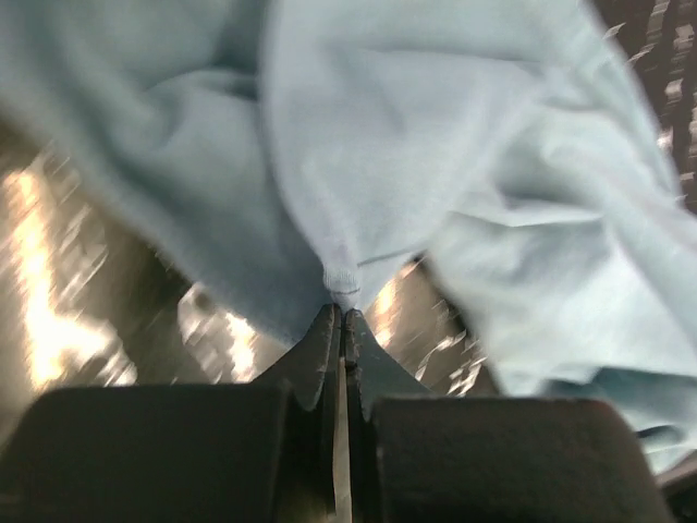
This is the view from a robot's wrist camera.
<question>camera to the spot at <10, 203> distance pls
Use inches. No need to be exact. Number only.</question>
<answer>6</answer>
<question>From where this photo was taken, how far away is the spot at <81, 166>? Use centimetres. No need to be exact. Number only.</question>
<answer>15</answer>
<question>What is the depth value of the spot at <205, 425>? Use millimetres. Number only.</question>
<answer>33</answer>
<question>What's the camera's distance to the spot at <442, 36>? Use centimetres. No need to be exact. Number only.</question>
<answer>20</answer>
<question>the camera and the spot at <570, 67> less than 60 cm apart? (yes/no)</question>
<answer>Yes.</answer>
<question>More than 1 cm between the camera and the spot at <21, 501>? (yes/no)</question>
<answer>Yes.</answer>
